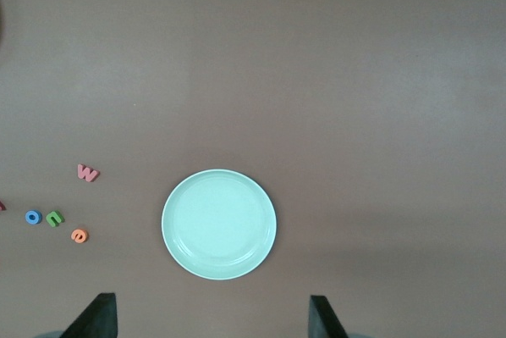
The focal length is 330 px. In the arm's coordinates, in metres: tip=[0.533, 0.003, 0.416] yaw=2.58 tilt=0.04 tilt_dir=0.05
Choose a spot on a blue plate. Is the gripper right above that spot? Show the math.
Blue plate: pixel (219, 220)
Going straight down, the gripper lands at: (236, 185)
Error right in the picture: about -0.031 m
Error up in the picture: about -0.064 m
Picture right, in the arm's axes = (cos(yaw), sin(yaw)) = (cos(2.58), sin(2.58)) = (-0.846, 0.533)
Picture up, in the arm's axes = (-sin(yaw), cos(yaw)) = (-0.533, -0.846)
Move = error right * picture right + error up * picture up = -0.031 * (-0.846, 0.533) + (-0.064) * (-0.533, -0.846) = (0.060, 0.038) m
Goal = tip + move = (0.533, 0.003) + (0.060, 0.038) = (0.593, 0.041) m
Distance to move = sqrt(0.060^2 + 0.038^2) = 0.071 m
Lined up (within 0.02 m)? 0.071 >= 0.02, so no
